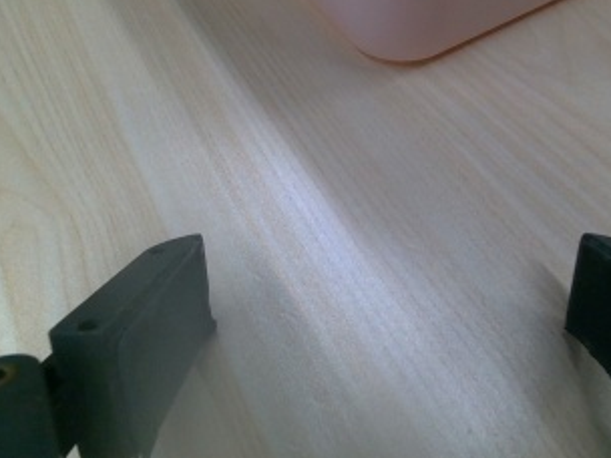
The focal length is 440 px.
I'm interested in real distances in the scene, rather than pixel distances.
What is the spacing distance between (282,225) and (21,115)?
0.404ft

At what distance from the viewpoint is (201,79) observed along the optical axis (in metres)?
0.186

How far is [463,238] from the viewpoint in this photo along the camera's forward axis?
0.136 metres

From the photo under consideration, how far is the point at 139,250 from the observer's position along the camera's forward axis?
15.0cm

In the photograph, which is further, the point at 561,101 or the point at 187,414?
the point at 561,101

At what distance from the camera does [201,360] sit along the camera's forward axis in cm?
12.9

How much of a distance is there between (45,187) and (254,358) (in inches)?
4.07

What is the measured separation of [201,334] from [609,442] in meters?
0.107

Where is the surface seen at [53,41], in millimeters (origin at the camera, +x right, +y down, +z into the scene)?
(-114, -85, 210)

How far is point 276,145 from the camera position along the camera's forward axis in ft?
0.537

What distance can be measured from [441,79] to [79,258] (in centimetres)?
14.7

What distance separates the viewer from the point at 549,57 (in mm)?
170

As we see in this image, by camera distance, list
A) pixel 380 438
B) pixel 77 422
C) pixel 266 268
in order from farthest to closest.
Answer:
pixel 266 268
pixel 380 438
pixel 77 422

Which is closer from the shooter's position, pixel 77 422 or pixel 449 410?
pixel 77 422

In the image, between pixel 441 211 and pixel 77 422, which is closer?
pixel 77 422

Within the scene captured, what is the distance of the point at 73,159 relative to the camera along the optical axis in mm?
173

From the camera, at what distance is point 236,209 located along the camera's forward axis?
152 millimetres

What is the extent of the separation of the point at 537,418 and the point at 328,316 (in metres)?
0.063

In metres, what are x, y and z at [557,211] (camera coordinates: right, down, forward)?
(0.083, -0.006, 0.136)

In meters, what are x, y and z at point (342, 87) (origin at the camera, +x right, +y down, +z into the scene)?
(0.015, -0.057, 0.174)

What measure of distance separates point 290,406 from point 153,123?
12.0 cm

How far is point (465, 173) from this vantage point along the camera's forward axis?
0.148 m

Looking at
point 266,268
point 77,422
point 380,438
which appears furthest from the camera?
point 266,268
